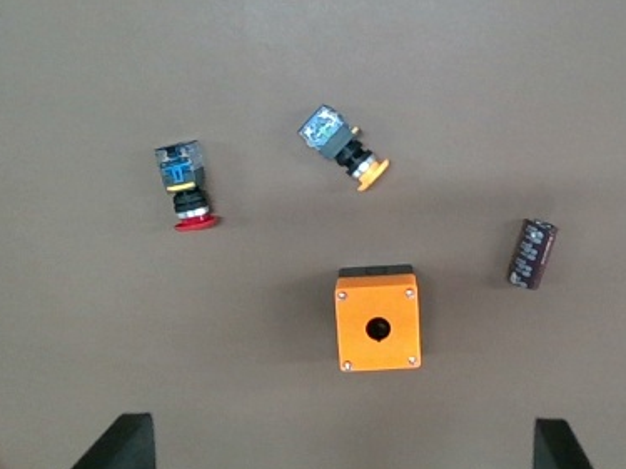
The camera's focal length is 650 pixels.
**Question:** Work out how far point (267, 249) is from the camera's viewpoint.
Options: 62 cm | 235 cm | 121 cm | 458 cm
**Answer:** 62 cm

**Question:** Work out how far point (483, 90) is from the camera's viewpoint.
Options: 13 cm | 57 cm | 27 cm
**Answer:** 57 cm

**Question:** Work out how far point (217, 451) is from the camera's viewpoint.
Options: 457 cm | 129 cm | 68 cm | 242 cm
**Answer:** 68 cm

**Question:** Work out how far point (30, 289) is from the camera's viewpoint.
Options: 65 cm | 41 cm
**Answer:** 65 cm

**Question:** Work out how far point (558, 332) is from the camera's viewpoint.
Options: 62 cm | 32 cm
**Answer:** 62 cm

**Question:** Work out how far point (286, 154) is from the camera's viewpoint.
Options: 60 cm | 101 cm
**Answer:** 60 cm

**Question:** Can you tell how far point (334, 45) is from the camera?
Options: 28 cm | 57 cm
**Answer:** 57 cm

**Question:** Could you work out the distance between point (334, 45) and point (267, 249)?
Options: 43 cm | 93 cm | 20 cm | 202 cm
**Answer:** 20 cm

